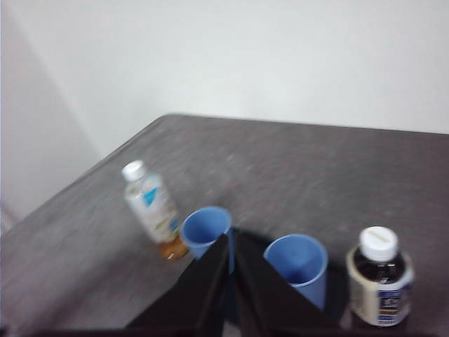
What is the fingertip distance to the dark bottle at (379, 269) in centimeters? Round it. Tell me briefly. The gap is 24cm.
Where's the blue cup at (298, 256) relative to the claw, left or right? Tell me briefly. Hmm, right.
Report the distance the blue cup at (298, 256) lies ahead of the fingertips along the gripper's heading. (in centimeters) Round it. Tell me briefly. 29cm along the approach axis.
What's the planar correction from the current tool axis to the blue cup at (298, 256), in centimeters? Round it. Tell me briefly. You'd move 10cm right and 22cm down.
